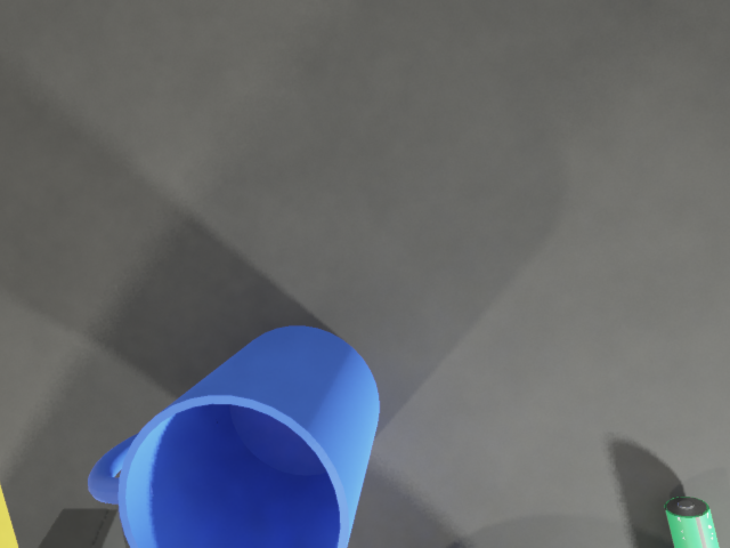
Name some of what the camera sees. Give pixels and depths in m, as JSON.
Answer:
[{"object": "mug", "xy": [251, 453], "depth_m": 0.306}]

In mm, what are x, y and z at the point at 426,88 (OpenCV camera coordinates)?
(29, -89, 277)

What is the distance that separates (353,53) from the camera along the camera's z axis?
0.278 metres

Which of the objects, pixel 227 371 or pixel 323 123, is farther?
pixel 323 123

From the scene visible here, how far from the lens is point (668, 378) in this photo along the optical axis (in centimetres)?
28.1

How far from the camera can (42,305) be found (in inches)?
12.42

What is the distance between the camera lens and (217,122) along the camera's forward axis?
290mm

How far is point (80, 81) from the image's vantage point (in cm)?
29.6

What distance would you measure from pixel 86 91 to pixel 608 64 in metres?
0.262

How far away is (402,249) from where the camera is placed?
0.288 meters

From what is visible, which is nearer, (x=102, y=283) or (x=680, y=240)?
(x=680, y=240)

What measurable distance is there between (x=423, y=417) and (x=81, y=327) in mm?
198

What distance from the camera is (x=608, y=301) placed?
0.280 meters

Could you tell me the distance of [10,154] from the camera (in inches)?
12.05

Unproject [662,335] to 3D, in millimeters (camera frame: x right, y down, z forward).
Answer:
(140, 29, 279)

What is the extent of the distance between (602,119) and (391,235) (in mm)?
111

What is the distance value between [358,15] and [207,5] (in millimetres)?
78

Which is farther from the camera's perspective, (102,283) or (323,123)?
(102,283)
